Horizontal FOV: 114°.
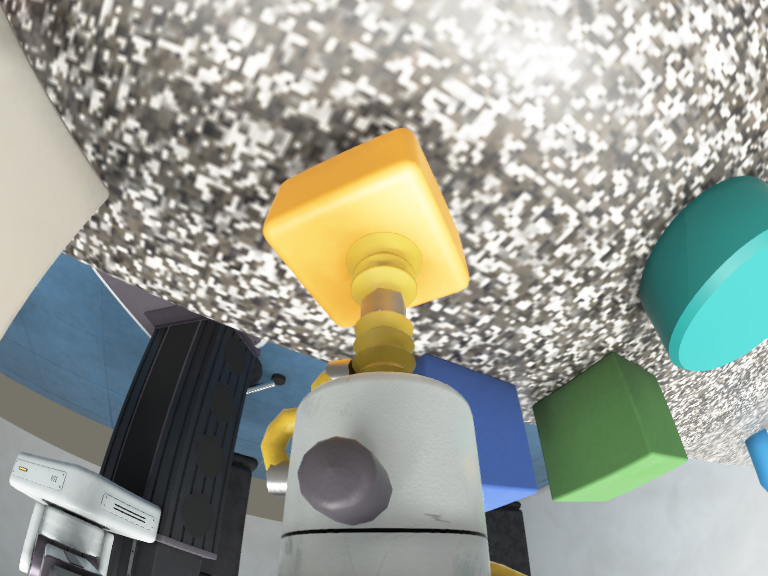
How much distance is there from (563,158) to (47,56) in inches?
9.83

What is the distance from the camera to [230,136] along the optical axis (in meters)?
0.15

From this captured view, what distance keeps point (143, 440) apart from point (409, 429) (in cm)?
102.4

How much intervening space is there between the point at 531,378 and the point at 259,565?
4.99 m

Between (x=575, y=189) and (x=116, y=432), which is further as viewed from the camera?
(x=116, y=432)

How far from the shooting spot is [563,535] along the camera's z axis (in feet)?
9.10

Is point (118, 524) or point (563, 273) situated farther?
point (118, 524)

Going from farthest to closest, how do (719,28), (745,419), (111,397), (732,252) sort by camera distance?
(111,397) → (745,419) → (732,252) → (719,28)

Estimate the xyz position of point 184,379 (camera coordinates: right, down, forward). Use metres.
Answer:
(-0.533, 0.244, 0.920)

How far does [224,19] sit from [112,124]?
7.5cm

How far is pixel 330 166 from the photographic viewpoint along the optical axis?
12.5 cm

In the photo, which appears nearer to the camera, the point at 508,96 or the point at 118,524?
the point at 508,96

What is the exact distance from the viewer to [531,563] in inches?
113.63

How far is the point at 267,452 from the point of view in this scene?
0.08 m

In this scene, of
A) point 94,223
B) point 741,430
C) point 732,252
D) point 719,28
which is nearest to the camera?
point 719,28

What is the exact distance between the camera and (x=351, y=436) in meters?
0.06

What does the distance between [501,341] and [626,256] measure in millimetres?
98

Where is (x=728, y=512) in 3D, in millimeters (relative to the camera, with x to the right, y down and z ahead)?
(2431, 1585, 1619)

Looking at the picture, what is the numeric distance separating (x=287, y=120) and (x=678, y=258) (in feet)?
0.69

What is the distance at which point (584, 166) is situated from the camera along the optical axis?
0.522 ft

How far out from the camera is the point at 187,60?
12.4 cm

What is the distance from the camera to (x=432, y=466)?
0.194ft

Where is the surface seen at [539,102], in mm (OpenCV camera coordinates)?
(65, -77, 140)
